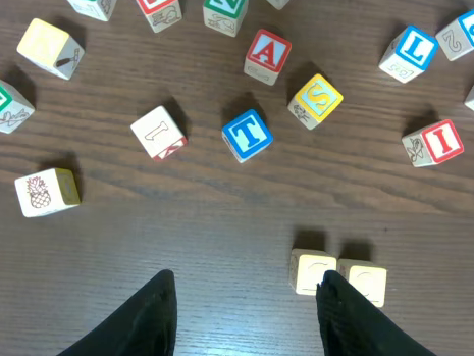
(1) Is a left pan the correct fix for the pineapple block @ (46, 189) being off-centre? Format: JSON
Solution: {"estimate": "yes"}
(2) If this photo were rotated 180 degrees, would the pineapple block @ (46, 189) end up left of centre? Format: JSON
Solution: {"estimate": "no"}
(3) If this photo were turned upside down, which would then appear higher in it: the yellow block @ (44, 40) or the pineapple block @ (46, 189)? Format: JSON
Solution: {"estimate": "the pineapple block"}
(4) Splitting the image down the middle, would the left piece hold more or less of the pale block @ (311, 262) than the right piece? Format: JSON
Solution: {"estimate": "less"}
(5) For an observer opposite the camera and looking at it, does the pale block @ (311, 262) appear to the left of the yellow block @ (44, 40)? Format: JSON
Solution: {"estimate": "yes"}
